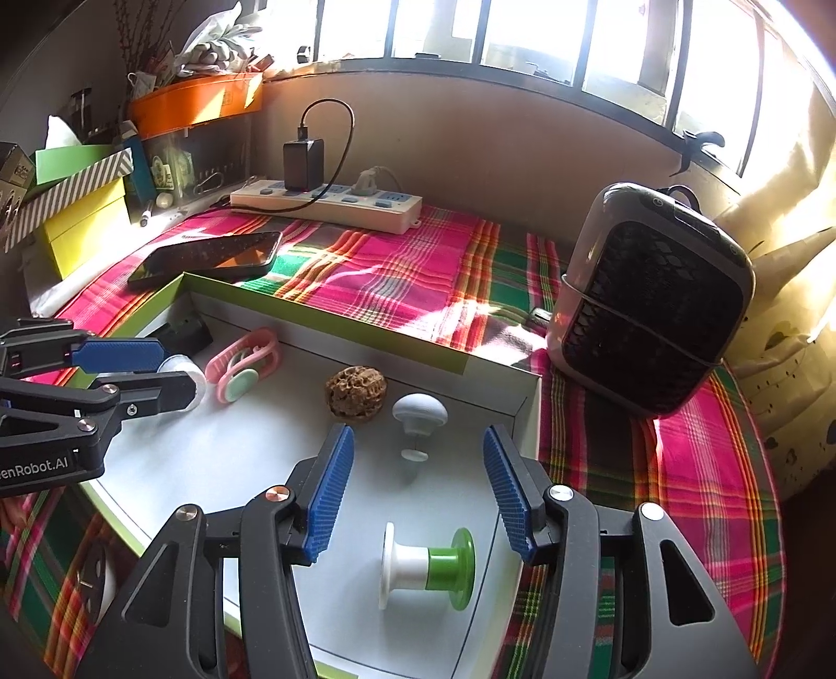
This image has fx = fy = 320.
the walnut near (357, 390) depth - 14 cm
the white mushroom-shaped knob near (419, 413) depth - 14 cm
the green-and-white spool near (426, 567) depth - 9 cm
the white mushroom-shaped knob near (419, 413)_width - 2 cm
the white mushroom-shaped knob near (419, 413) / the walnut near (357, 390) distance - 3 cm
